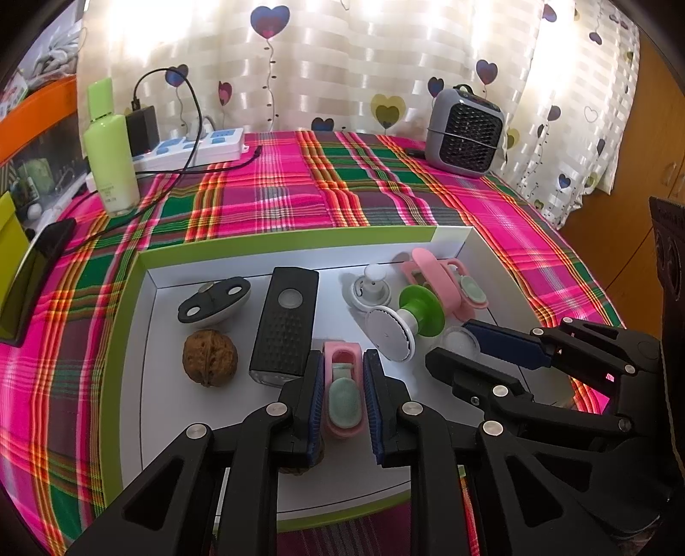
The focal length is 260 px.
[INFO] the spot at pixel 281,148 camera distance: 327 millimetres
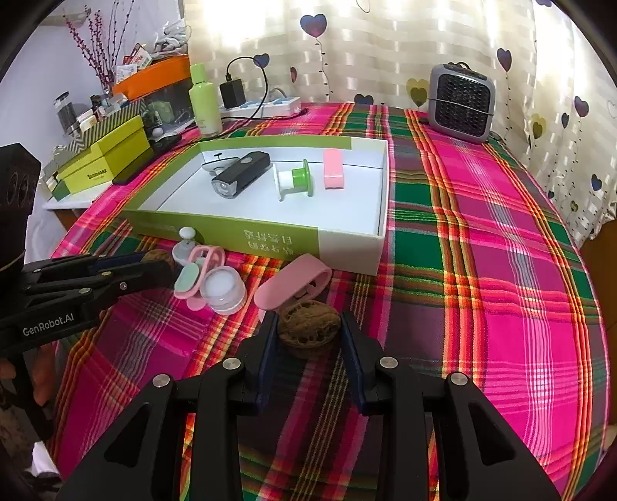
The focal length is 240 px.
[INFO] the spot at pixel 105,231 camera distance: 229 millimetres
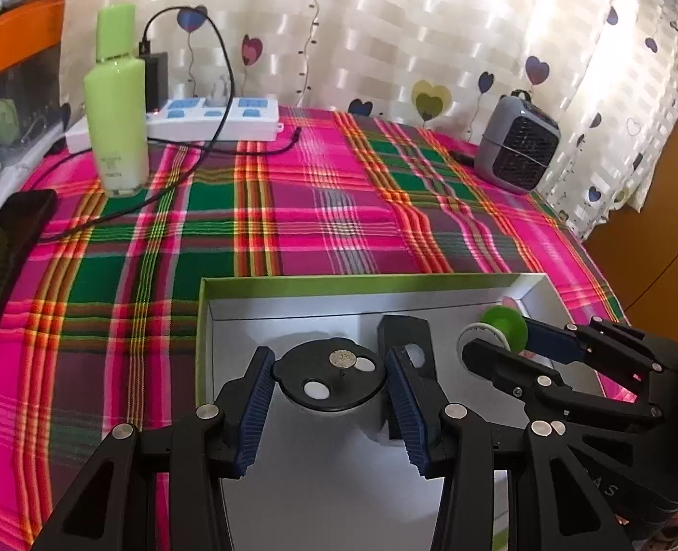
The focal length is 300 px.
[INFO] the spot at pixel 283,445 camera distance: 117 millimetres
